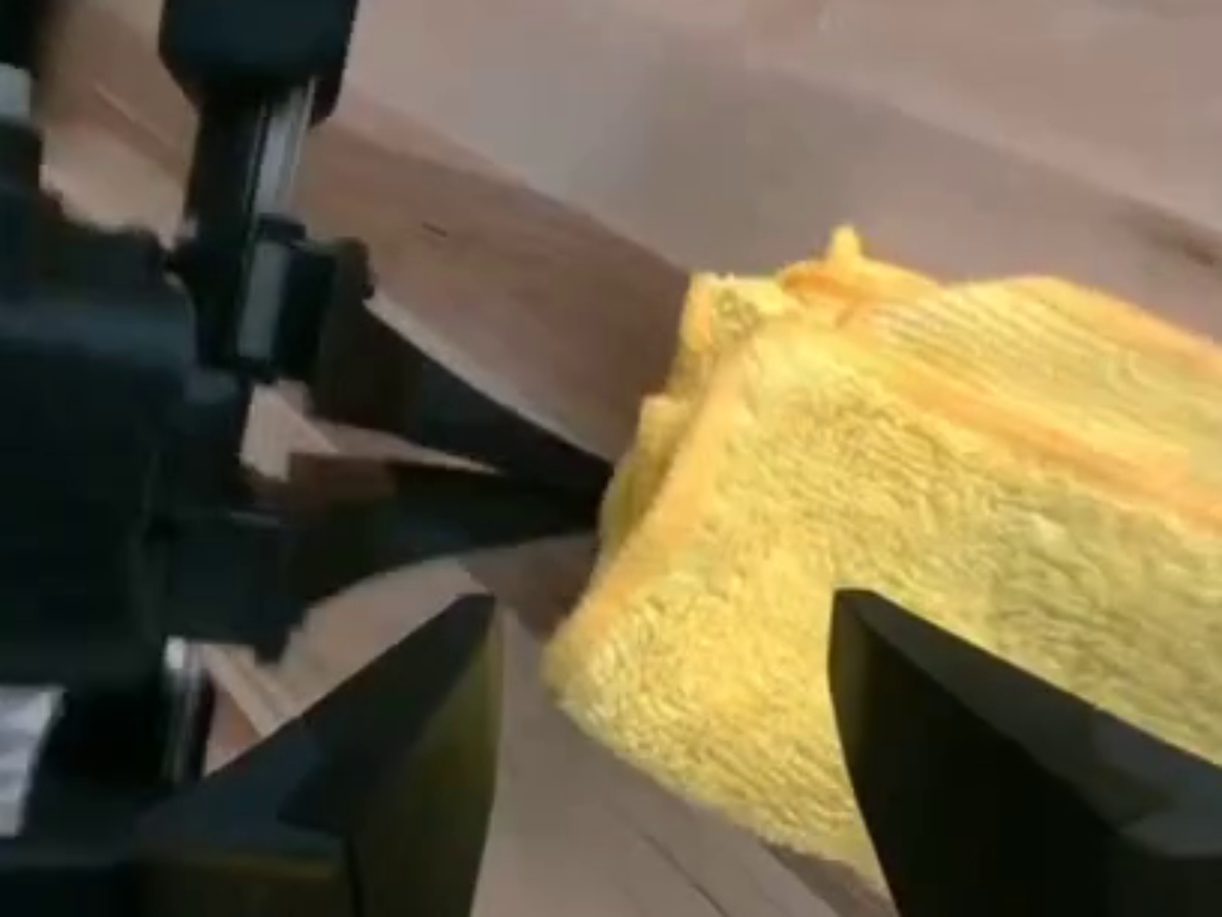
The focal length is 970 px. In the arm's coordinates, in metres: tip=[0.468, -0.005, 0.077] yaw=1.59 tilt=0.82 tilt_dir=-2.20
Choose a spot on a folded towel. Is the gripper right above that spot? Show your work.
Folded towel: pixel (1046, 570)
Where the gripper would land: (935, 610)
Offset right in the picture ≈ 0.022 m
Offset up in the picture ≈ 0.007 m
Picture right, in the arm's axes = (cos(yaw), sin(yaw)) = (cos(1.59), sin(1.59)) = (-0.019, 1.000)
Picture up, in the arm's axes = (-sin(yaw), cos(yaw)) = (-1.000, -0.019)
Move = offset right · picture right + offset up · picture up = 0.022 · (-0.019, 1.000) + 0.007 · (-1.000, -0.019) = (-0.007, 0.022) m
Goal = tip + move = (0.468, -0.005) + (-0.007, 0.022) = (0.461, 0.017) m
Length of the move = √((-0.007)² + 0.022²) = 0.023 m
Lined up (within 0.02 m)? 0.023 ≥ 0.02, so no
